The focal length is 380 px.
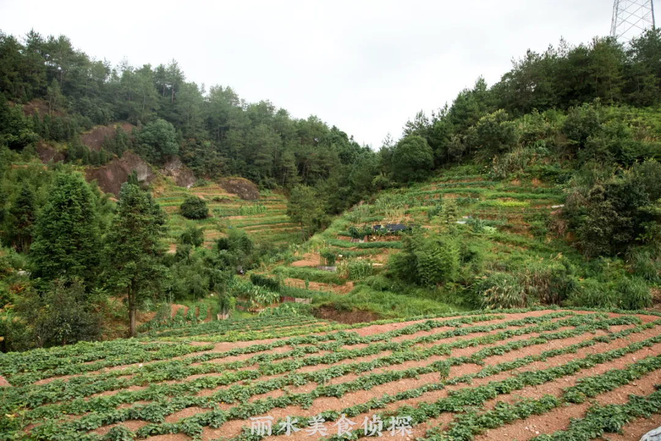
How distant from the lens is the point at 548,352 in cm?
961

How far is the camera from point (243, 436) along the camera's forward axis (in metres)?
5.95

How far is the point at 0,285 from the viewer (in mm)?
15227

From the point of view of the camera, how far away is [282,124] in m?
66.2

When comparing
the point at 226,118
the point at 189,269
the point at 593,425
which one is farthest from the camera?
the point at 226,118

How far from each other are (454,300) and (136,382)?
1281cm

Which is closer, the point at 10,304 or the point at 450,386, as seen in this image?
the point at 450,386

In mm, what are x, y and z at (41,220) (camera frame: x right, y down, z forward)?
(-12048, 13, 15766)

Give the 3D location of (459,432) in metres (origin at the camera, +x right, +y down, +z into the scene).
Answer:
(2.09, 3.44, 6.13)

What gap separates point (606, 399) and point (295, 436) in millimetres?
6080

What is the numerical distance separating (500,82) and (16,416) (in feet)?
133

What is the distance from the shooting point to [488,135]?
2878 centimetres

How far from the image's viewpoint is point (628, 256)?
16047mm

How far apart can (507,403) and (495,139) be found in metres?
25.4

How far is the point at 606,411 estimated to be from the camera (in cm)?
672

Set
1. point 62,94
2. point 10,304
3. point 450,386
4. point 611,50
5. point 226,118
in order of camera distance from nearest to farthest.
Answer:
1. point 450,386
2. point 10,304
3. point 611,50
4. point 62,94
5. point 226,118

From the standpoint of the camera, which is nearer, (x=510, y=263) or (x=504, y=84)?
(x=510, y=263)

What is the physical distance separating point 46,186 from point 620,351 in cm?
3233

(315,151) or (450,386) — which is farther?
(315,151)

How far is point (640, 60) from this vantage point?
3272 centimetres

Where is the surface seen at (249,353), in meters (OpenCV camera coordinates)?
(-2.09, 3.43, 9.76)

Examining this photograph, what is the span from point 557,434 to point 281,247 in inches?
1244

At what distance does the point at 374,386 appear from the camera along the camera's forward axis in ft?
25.9
